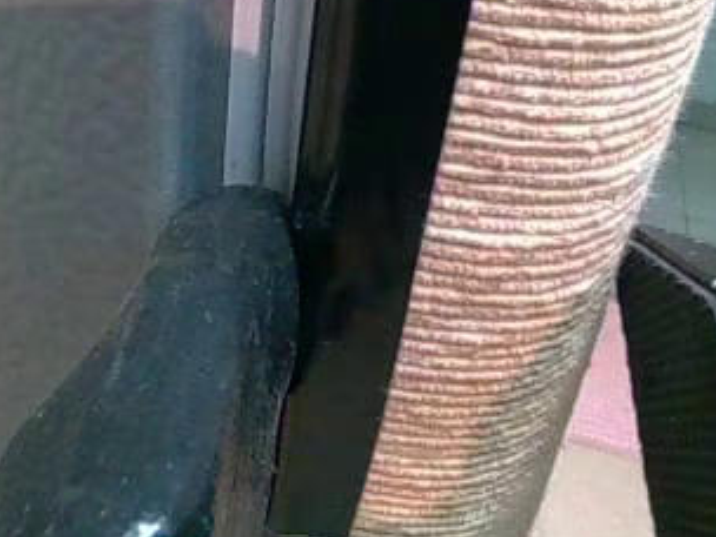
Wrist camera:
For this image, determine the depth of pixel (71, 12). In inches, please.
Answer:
3 in, roughly.
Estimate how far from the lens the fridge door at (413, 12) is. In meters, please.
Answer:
0.07 m from the camera.
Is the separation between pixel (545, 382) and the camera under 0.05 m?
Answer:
no
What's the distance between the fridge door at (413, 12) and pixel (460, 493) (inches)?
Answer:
approx 2 in
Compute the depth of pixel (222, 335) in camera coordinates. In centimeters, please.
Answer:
About 7 cm.
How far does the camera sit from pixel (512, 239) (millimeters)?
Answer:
Roughly 84 mm.
